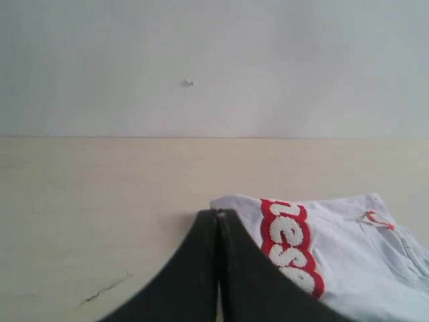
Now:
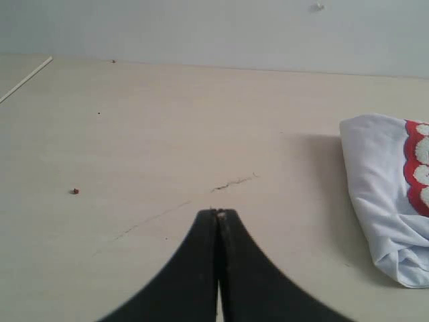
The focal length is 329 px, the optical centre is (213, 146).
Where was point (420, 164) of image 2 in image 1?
[274, 243]
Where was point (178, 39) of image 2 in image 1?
[46, 111]
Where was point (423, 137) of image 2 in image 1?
[275, 217]
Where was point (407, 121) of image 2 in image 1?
[262, 201]
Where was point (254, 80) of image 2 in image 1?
[132, 151]
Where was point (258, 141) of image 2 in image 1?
[133, 229]
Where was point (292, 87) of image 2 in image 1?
[170, 157]
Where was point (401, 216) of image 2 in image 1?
hidden
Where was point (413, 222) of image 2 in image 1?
hidden
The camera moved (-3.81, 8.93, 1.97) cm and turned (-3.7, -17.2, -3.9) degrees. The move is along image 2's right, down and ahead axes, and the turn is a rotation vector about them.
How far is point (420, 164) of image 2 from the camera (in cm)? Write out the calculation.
Same point in image 1: (274, 243)
Lens distortion: small
Without the rotation = (274, 243) rotated by (3.7, 17.2, 3.9) degrees = (376, 237)
Shift in y = 237 - 164 = 73 px
Pixels from centre = 237 - 146 = 91 px
Depth = (focal length · move down - pixels from centre · move ahead) / shift = (329 · 8.93 - 91 · 1.97) / 73 = (2937.97 - 179.27) / 73 = 2758.7 / 73 = 37.8 cm
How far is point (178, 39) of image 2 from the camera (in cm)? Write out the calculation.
Same point in image 1: (46, 111)
Lens distortion: small
Without the rotation = (46, 111) rotated by (3.7, 17.2, 3.9) degrees = (159, 86)
Shift in y = 86 - 39 = 47 px
Pixels from centre = 86 - 146 = -60 px
Depth = (focal length · move down - pixels from centre · move ahead) / shift = (329 · 8.93 - (-60) · 1.97) / 47 = (2937.97 - (-118.2)) / 47 = 3056.17 / 47 = 65.0 cm
